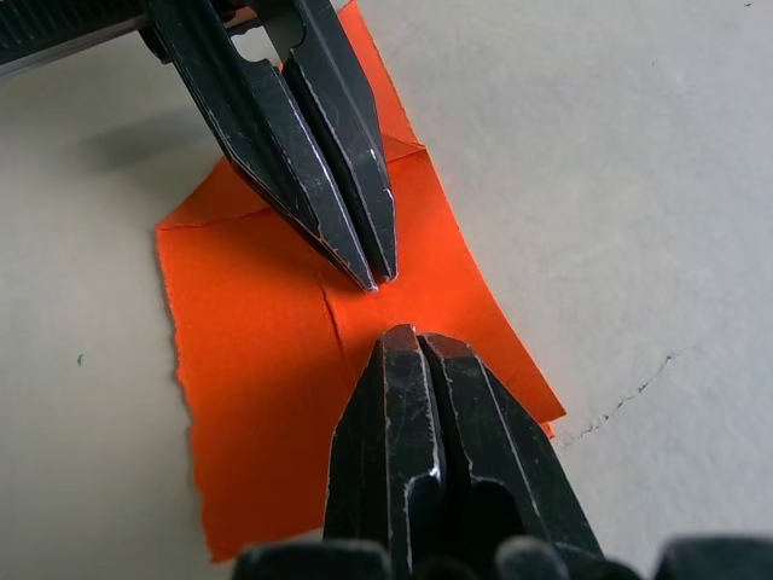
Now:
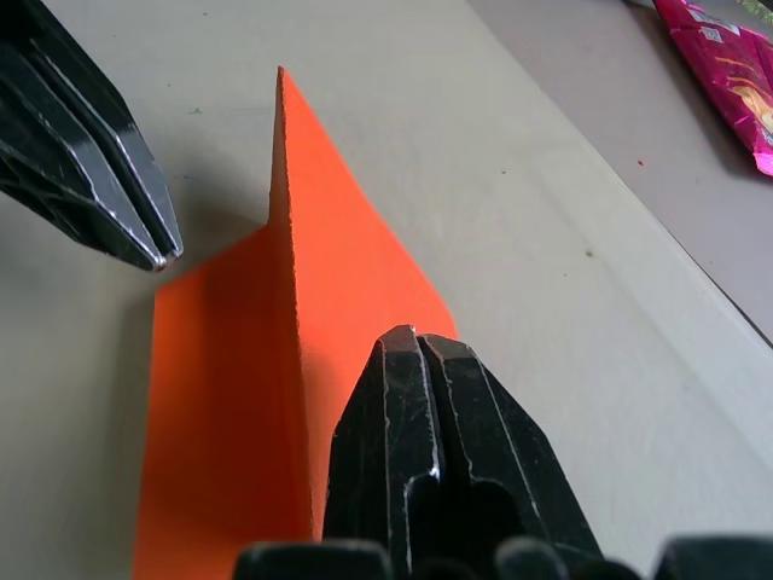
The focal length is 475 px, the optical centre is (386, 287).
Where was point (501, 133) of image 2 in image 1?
out of view
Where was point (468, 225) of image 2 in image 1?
[719, 66]
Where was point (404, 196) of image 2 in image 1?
[632, 38]
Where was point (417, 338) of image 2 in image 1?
on the gripper
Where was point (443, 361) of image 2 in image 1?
on the gripper
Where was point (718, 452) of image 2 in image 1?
out of view
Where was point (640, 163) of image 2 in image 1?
out of view
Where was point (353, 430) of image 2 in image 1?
on the gripper
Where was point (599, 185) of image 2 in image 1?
out of view
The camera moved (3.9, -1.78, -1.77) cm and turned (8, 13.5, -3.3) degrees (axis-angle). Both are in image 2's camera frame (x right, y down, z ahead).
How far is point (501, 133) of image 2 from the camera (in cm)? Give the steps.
Match in image 1: out of view, so can't triangulate
Depth by eye ~ 24.4 cm
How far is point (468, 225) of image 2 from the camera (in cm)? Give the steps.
Match in image 1: (719, 66)
Lens distortion: small
Without the rotation = (719, 66) rotated by (-8, -13.5, 3.3) degrees = (571, 176)
Parallax in x = 571 - 468 = 103 px
Pixels from centre = 571 - 386 = 185 px
Depth = (focal length * move right - pixels from centre * move ahead) / parallax = (475 * 3.9 - 185 * (-1.77)) / 103 = (1852.5 - (-327.45)) / 103 = 2179.95 / 103 = 21.2 cm
